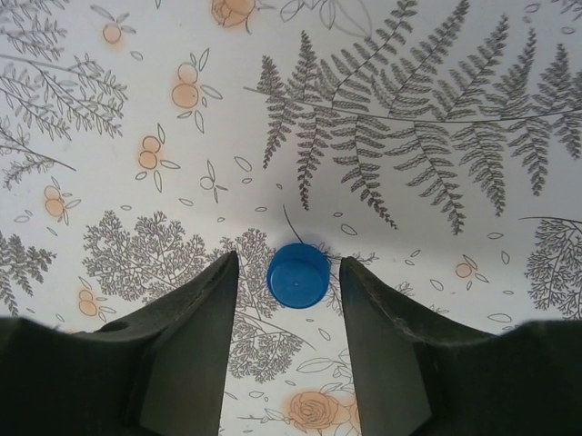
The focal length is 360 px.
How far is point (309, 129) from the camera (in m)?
0.16
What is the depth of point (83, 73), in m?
0.17
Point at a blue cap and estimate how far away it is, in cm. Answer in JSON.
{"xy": [299, 275], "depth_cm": 14.1}
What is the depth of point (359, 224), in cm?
17.2
